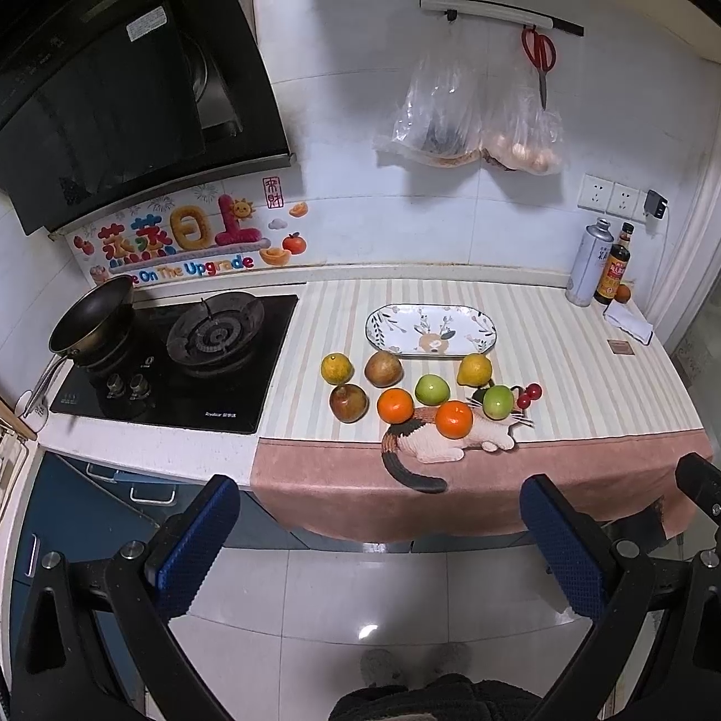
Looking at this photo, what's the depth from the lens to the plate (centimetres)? About 73.3 centimetres
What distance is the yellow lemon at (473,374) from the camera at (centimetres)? About 60.3 centimetres
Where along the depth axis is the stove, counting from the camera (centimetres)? About 67.6 centimetres
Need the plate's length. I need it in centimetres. About 28.0 centimetres
